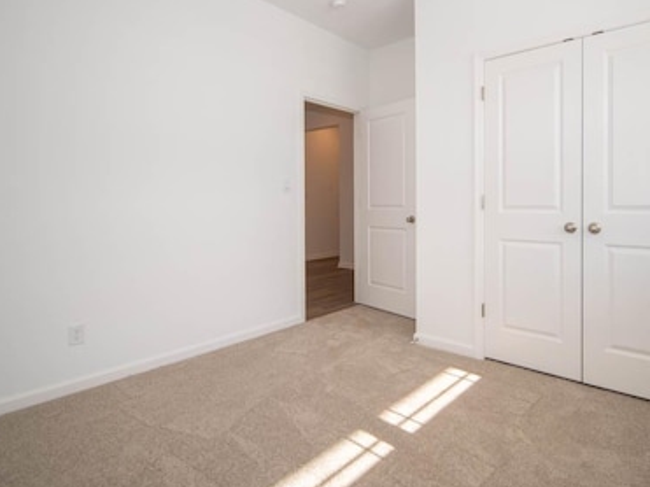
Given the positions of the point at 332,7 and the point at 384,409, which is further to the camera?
the point at 332,7

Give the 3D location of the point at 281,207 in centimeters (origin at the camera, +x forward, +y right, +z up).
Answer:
(353, -35, 35)

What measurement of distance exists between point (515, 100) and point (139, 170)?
251 centimetres

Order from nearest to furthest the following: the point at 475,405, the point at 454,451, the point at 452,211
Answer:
1. the point at 454,451
2. the point at 475,405
3. the point at 452,211

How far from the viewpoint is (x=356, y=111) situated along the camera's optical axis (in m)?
4.02

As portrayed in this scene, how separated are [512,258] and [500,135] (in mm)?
824

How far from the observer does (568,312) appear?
2282mm

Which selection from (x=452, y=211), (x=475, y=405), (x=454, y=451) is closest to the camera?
(x=454, y=451)

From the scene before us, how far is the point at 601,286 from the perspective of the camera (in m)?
2.13

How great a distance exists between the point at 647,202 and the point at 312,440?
2.11m

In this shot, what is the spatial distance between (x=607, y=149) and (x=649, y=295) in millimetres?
828

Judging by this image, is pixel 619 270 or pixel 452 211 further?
pixel 452 211

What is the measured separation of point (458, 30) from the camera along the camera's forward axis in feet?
8.36

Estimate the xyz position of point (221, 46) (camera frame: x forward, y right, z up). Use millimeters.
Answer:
(2978, -772, 1539)

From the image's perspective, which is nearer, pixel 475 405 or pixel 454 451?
pixel 454 451

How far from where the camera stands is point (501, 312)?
2.59 m

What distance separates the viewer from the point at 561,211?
223cm

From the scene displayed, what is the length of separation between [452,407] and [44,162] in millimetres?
2622

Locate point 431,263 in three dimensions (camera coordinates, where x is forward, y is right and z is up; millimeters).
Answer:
(2932, 838, -136)

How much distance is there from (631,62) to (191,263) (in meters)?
3.07

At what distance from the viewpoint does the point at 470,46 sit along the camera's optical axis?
250 centimetres

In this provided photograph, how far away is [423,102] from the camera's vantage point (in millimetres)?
2817

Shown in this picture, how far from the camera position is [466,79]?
255 cm
